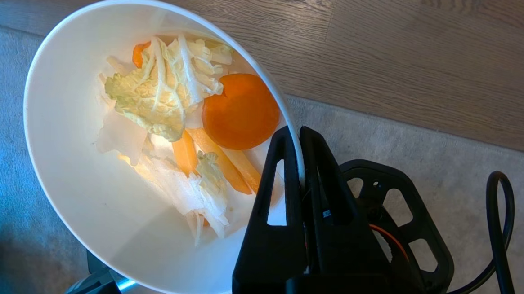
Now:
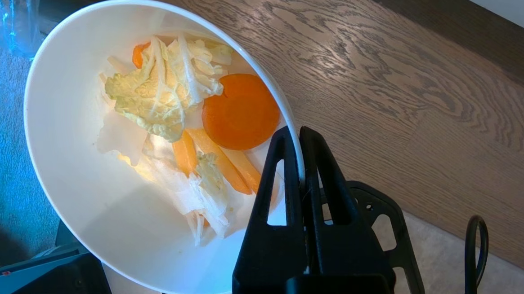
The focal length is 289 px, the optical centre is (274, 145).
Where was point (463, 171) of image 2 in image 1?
[396, 48]
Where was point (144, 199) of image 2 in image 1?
moved
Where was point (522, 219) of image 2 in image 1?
[474, 88]
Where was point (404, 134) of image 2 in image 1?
[320, 22]
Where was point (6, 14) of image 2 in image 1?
out of view
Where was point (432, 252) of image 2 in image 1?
[386, 146]
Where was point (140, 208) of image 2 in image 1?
moved
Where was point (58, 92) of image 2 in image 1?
moved
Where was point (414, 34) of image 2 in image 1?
out of view
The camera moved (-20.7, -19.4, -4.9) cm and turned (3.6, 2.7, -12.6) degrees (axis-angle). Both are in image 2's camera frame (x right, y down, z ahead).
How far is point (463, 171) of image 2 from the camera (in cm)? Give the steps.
In image 1: (396, 48)
Lens distortion: small
Corrected for the turn = (396, 48) rotated by (-3.6, -2.7, 12.6) degrees = (394, 96)
Shift in y = 96 - 171 = -75 px
Pixels from centre = 96 - 145 = -49 px
Depth = (focal length * move down - pixels from centre * move ahead) / shift = (289 * (-19.4) - (-49) * (-4.9)) / (-75) = (-5606.6 - 240.1) / (-75) = -5846.7 / (-75) = 78.0 cm
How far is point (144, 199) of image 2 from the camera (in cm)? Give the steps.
In image 1: it moved, so can't triangulate
Depth ~ 16.1 cm
